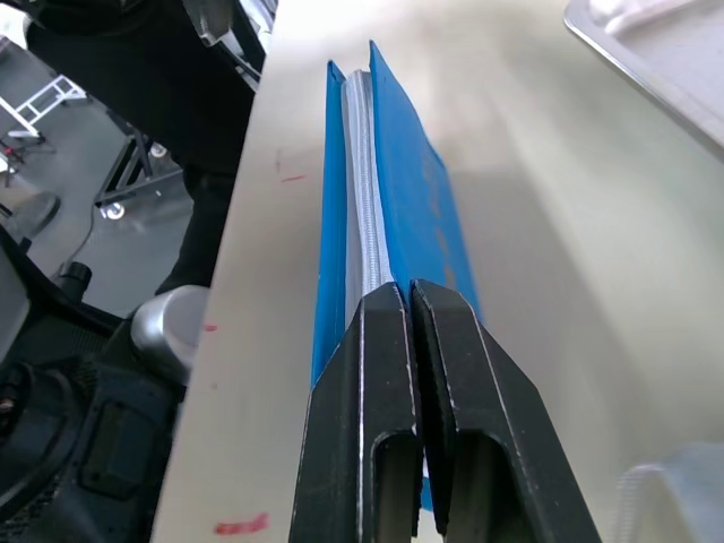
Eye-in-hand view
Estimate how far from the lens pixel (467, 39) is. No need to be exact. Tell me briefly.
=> Estimated at 332 mm.
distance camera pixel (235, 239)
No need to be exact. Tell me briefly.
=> 272 mm.
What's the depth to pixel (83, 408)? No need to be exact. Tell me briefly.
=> Estimated at 286 mm.
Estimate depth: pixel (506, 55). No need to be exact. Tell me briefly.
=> 304 mm, roughly.
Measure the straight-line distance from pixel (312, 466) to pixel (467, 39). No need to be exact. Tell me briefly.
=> Just about 350 mm.
